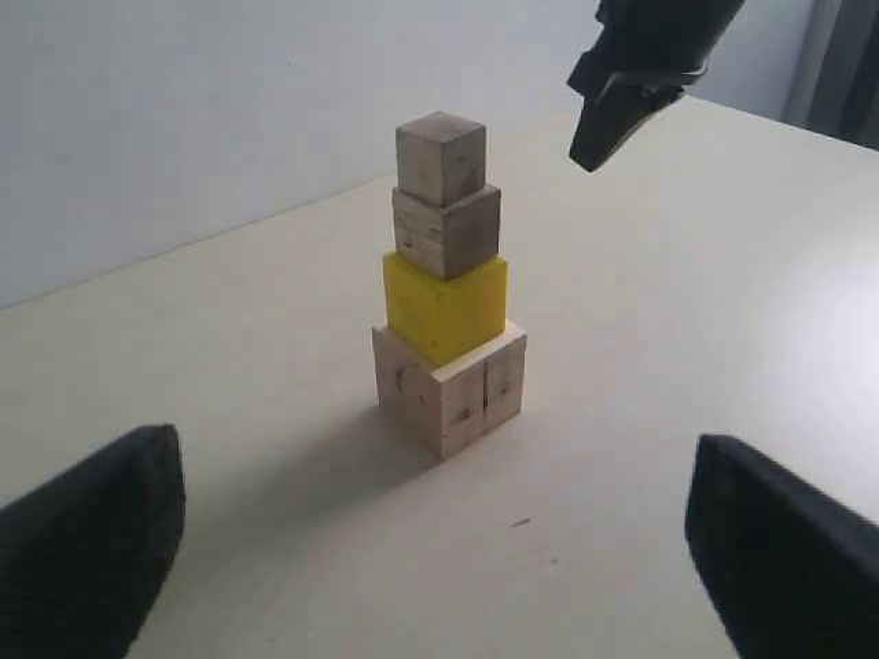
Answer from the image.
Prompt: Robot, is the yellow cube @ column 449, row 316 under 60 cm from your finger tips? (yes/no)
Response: Yes

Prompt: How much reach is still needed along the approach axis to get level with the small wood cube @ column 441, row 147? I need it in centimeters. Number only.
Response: 28.3

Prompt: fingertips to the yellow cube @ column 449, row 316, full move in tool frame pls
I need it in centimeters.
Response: 0.7 to the right, 8.8 down, 29.6 forward

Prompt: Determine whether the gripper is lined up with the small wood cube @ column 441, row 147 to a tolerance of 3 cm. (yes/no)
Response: Yes

